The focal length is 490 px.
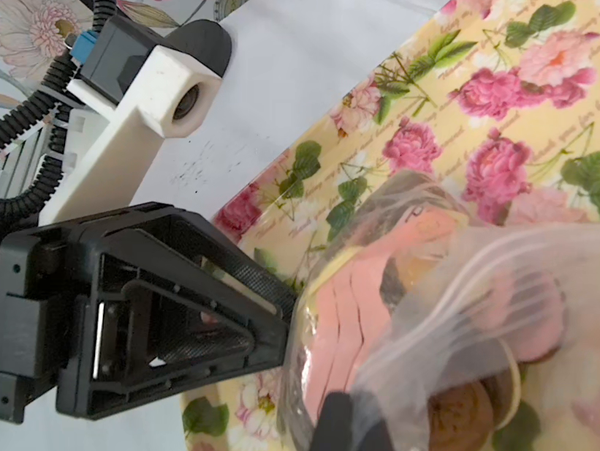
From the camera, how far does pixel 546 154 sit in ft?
0.657

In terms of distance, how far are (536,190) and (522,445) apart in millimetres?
90

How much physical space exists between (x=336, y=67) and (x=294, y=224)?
0.109 meters

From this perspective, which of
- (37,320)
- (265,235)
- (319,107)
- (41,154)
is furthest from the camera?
(319,107)

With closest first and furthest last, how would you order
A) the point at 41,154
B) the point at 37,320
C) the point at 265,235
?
the point at 37,320 → the point at 41,154 → the point at 265,235

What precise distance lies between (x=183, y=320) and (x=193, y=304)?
0.017 metres

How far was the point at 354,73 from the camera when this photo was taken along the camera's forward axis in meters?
0.305

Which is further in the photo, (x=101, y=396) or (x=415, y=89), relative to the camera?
(x=415, y=89)

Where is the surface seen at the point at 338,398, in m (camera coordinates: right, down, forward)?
(0.008, 0.029, 0.096)

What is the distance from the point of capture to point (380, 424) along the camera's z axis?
0.089m

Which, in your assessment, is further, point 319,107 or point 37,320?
point 319,107

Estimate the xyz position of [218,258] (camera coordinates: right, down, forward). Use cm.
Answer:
(-3.5, 1.2, 22.7)

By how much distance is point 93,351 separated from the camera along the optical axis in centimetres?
18.9

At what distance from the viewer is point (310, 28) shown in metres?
0.358

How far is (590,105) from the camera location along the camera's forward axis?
19.6 cm

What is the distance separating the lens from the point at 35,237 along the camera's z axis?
18.4cm

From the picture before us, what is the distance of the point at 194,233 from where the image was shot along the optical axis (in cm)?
22.6

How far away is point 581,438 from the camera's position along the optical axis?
15.8 cm

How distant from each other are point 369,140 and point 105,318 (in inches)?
6.07

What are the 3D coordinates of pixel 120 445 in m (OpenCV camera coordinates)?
(-0.094, 0.107, 0.296)

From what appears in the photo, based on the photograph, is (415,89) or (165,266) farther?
(415,89)

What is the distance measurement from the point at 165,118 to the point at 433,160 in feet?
0.415

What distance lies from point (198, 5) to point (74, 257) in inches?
14.98
